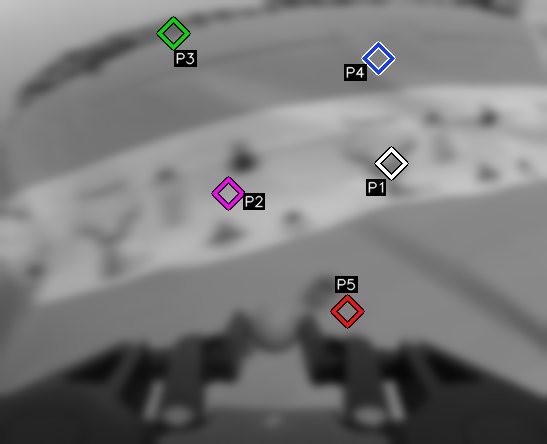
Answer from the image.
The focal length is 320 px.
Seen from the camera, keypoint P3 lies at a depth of 659 mm.
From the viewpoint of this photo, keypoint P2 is 673 mm away.
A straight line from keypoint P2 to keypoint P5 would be 372 mm long.
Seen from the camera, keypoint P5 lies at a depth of 404 mm.
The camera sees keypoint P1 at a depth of 673 mm.
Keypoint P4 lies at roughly 647 mm from the camera.
